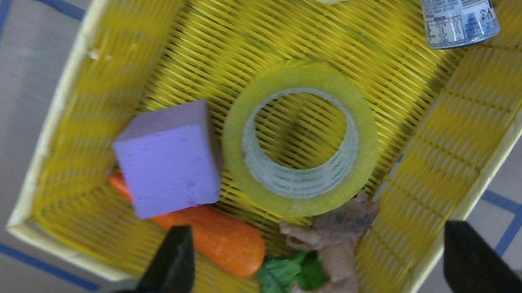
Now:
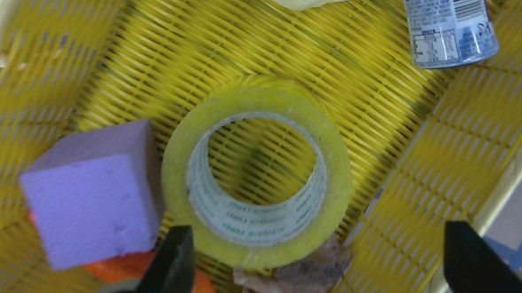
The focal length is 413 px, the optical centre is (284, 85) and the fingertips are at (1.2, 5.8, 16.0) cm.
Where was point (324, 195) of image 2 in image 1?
[356, 154]
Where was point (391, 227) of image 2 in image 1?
[412, 184]
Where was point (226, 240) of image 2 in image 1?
[275, 193]
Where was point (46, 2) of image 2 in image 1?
[127, 5]
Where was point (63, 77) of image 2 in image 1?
[136, 66]
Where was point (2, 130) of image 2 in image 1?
[91, 110]
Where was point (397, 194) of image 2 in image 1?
[416, 157]
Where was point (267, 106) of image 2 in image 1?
[307, 83]
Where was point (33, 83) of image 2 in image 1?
[115, 71]
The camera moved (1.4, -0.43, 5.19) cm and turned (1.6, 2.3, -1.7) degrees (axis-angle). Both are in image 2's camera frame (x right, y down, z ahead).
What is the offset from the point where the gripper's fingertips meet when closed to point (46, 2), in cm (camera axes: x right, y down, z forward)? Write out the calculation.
Same point in image 1: (127, 5)
Lens distortion: small
Corrected for the turn = (127, 5) rotated by (-1.6, -2.3, 1.7) degrees = (111, 11)
Disparity in x = 111 - 46 = 65 px
Pixels from centre = 111 - 284 = -173 px
Depth = (focal length × move right - pixels from centre × move ahead) / disparity = (413 × 1.4 - (-173) × 5.19) / 65 = (578.2 - (-897.87)) / 65 = 1476.07 / 65 = 22.7 cm
Right of the camera = (x - centre x) × depth / focal length = (46 - 284) × 22.7 / 413 = -13.1 cm
Down from the camera = (y - centre y) × depth / focal length = (2 - 85) × 22.7 / 413 = -4.6 cm
From the fingertips = (right, down, depth) - fingertips = (-13.1, -4.6, 22.7) - (1.2, 5.8, 16.0) = (-14.3, -10.4, 6.7) cm
Between the fingers? no
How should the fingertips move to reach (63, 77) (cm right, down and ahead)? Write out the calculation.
Same point in image 1: (136, 66)
Lens distortion: small
Corrected for the turn = (136, 66) rotated by (-1.6, -2.3, 1.7) degrees = (118, 73)
Disparity in x = 118 - 63 = 55 px
Pixels from centre = 118 - 284 = -166 px
Depth = (focal length × move right - pixels from centre × move ahead) / disparity = (413 × 1.4 - (-166) × 5.19) / 55 = (578.2 - (-861.54)) / 55 = 1439.74 / 55 = 26.2 cm
Right of the camera = (x - centre x) × depth / focal length = (63 - 284) × 26.2 / 413 = -14.0 cm
Down from the camera = (y - centre y) × depth / focal length = (77 - 85) × 26.2 / 413 = -0.5 cm
From the fingertips = (right, down, depth) - fingertips = (-14.0, -0.5, 26.2) - (1.2, 5.8, 16.0) = (-15.2, -6.3, 10.2) cm
Between the fingers? no
